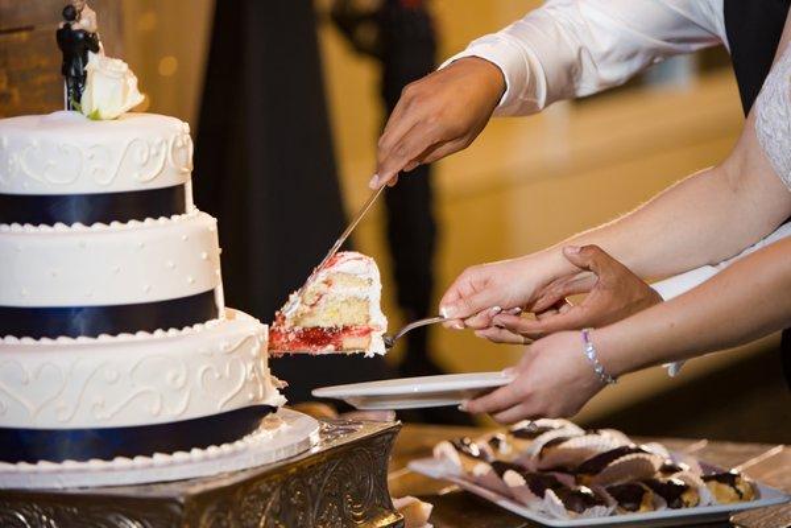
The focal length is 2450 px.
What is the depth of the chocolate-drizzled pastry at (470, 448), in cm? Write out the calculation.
Edge pixels: (450, 441), (489, 459)
Real span ~ 7.6 cm
Span in the image = sqrt((489 - 450)**2 + (459 - 441)**2) = 43 px
Distance from the camera = focal length * real span / span in the image = 2450 * 7.6 / 43 = 433.0 cm
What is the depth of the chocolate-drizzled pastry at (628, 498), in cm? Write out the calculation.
Edge pixels: (606, 489), (656, 502)
Real span ~ 8.1 cm
Span in the image = sqrt((656 - 606)**2 + (502 - 489)**2) = 52 px
Distance from the camera = focal length * real span / span in the image = 2450 * 8.1 / 52 = 381.6 cm
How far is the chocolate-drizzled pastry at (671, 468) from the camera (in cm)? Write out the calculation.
Edge pixels: (659, 470), (687, 467)
Real span ~ 4.6 cm
Span in the image = sqrt((687 - 659)**2 + (470 - 467)**2) = 28 px
Distance from the camera = focal length * real span / span in the image = 2450 * 4.6 / 28 = 402.5 cm
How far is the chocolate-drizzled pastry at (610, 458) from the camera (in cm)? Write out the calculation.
Edge pixels: (575, 471), (644, 450)
Real span ~ 12.0 cm
Span in the image = sqrt((644 - 575)**2 + (471 - 450)**2) = 72 px
Distance from the camera = focal length * real span / span in the image = 2450 * 12.0 / 72 = 408.3 cm
